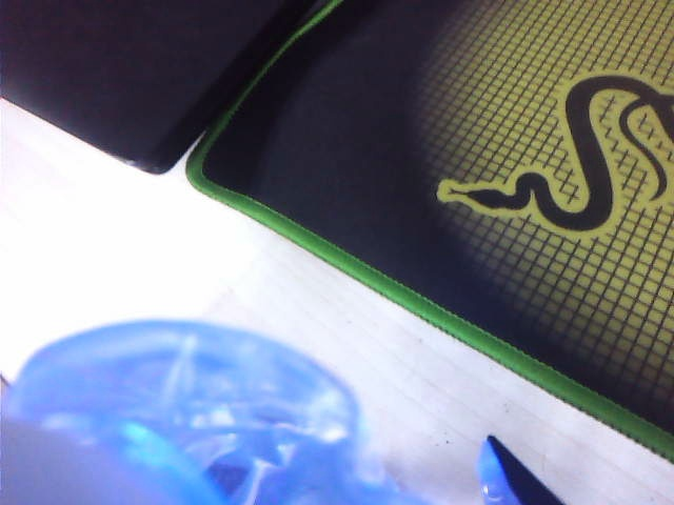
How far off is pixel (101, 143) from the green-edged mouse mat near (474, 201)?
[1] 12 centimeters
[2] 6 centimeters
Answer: 1
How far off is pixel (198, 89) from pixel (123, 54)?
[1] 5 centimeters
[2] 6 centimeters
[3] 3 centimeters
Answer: 3
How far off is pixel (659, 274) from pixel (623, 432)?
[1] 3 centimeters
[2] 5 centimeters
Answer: 2
